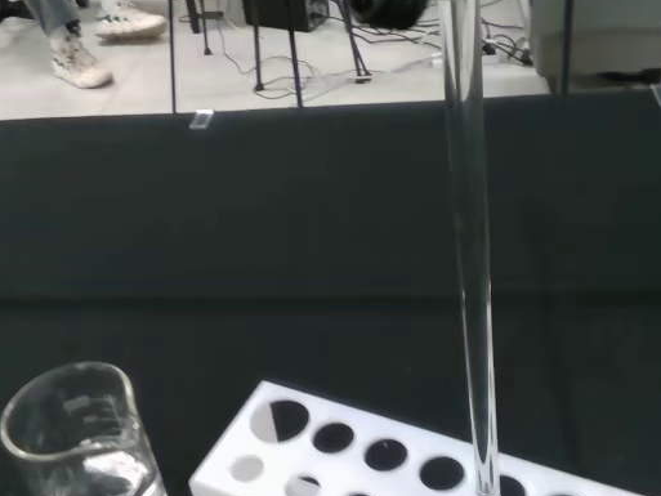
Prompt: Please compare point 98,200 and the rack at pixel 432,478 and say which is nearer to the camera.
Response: rack at pixel 432,478

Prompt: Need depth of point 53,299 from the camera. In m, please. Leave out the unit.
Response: 0.652

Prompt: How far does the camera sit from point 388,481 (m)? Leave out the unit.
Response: 0.373

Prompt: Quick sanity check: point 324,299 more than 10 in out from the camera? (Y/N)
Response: Y

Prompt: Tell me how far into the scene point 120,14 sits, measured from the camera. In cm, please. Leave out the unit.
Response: 315.4

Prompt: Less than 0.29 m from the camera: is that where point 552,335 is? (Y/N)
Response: N

